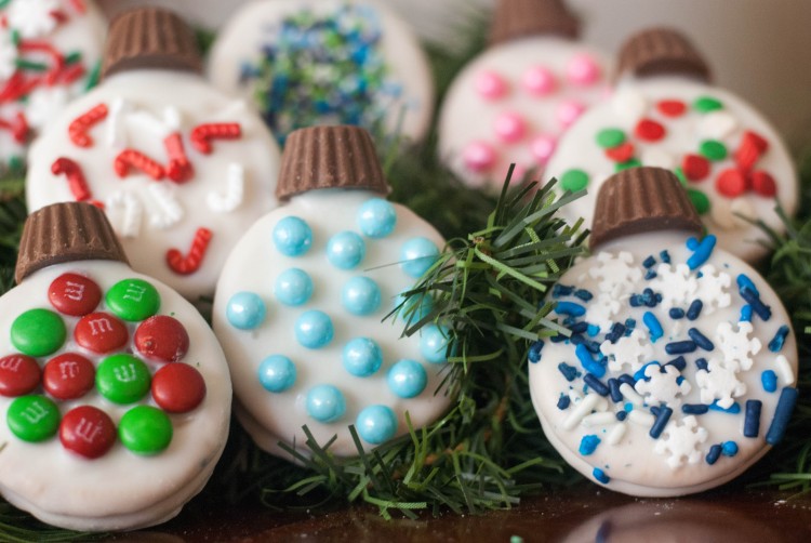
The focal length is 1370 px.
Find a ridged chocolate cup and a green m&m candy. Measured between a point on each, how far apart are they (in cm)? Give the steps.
Ridged chocolate cup: at (329, 161), depth ≈ 35.8 cm
Green m&m candy: at (133, 300), depth ≈ 33.3 cm
Gap in the image plane ≈ 5.8 cm
Depth gap = 35.8 - 33.3 = 2.5 cm
Total distance = √(gap in the image plane² + depth gap²) = √(5.8² + 2.5²) = 6.3 cm
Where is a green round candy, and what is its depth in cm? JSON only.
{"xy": [38, 332], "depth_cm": 32.3}
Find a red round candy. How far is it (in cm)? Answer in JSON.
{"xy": [87, 432], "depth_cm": 31.3}
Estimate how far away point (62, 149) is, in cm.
37.9
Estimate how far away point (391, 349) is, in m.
0.350
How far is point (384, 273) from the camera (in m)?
0.355
